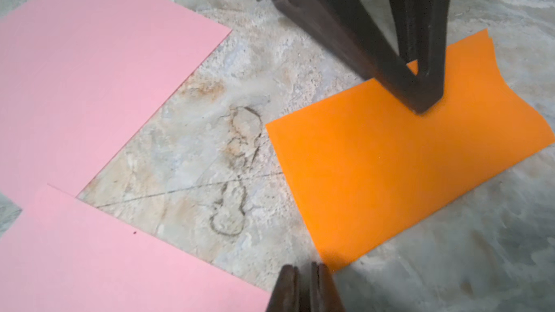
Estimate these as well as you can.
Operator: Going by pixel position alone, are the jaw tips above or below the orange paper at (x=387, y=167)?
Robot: Below.
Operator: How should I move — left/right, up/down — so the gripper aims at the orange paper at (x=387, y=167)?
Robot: 3.6 centimetres right, 2.4 centimetres up.
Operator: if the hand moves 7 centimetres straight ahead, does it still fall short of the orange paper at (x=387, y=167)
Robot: No.
